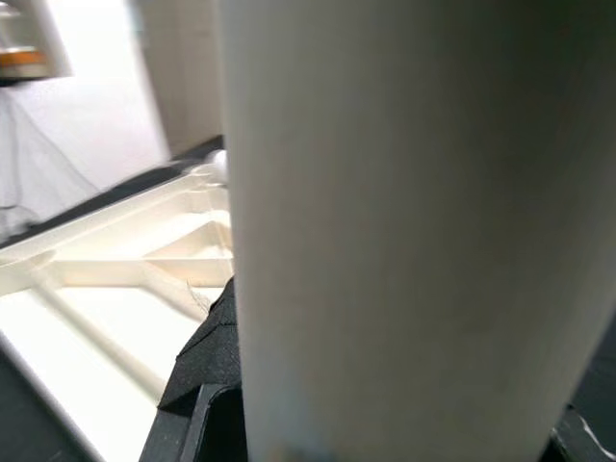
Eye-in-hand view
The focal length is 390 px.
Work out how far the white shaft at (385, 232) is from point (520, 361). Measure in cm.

About 2.7cm.

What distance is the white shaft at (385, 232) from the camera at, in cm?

About 4.3cm.

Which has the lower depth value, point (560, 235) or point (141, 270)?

Point (560, 235).

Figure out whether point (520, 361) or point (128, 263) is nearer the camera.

Point (520, 361).

